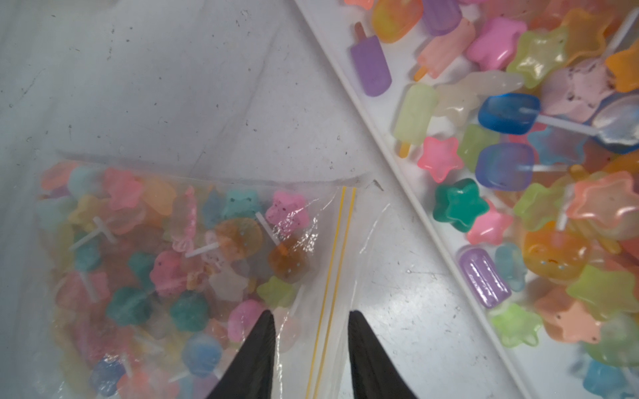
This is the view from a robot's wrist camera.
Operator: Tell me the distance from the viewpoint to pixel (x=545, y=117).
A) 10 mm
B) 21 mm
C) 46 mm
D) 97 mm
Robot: D
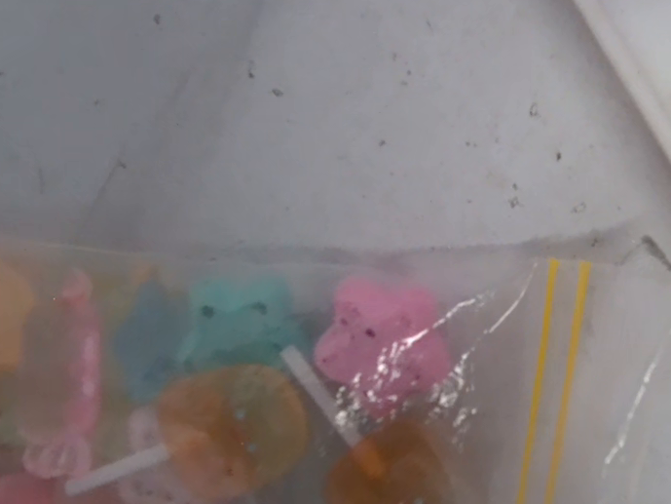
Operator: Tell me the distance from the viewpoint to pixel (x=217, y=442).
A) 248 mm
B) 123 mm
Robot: B
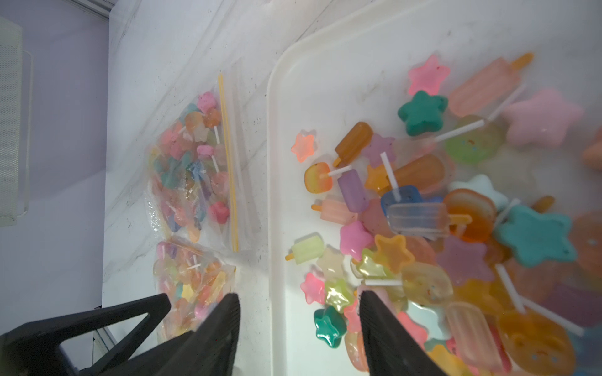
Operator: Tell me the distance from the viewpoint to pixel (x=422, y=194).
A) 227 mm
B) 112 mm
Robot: B
